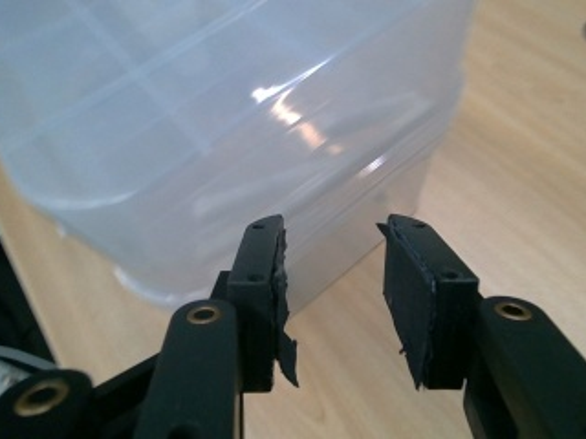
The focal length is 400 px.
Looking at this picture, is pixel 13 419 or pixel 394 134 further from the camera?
pixel 394 134

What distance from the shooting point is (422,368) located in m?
0.078

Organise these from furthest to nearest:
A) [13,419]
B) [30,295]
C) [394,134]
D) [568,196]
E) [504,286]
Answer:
[30,295], [568,196], [504,286], [394,134], [13,419]

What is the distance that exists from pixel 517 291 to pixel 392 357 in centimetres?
9.1

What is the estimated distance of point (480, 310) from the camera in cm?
6.9

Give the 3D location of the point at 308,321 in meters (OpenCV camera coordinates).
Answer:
(0.010, 0.066, 0.258)

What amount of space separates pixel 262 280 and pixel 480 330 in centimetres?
4.0

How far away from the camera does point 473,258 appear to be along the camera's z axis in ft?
0.858

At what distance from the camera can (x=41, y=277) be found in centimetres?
30.3

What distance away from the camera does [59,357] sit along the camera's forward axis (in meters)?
0.271

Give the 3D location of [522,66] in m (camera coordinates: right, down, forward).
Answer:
(0.196, -0.131, 0.333)

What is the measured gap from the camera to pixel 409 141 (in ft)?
0.618

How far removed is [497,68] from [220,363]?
36.6 centimetres

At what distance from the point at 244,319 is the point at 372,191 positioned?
0.434 ft

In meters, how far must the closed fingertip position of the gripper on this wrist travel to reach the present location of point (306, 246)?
0.075

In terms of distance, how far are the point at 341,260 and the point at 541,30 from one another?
11.52 inches

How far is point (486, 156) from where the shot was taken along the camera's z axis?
297 millimetres

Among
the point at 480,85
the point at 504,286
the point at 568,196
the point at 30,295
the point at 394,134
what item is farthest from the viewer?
the point at 480,85

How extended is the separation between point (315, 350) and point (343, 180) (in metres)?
0.124

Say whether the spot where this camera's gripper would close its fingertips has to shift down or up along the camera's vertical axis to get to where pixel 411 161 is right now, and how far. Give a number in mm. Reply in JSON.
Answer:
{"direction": "up", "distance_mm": 38}

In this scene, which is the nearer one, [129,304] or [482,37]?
[129,304]

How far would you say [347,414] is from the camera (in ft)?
0.751

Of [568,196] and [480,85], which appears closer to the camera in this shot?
[568,196]

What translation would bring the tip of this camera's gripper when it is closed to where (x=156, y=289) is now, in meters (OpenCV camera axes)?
(-0.074, 0.024, 0.071)

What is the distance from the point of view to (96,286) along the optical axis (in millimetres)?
292

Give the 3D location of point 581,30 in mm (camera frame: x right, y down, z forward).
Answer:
(254, -167, 342)

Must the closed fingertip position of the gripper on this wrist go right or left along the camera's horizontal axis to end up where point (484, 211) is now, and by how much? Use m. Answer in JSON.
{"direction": "right", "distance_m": 0.123}
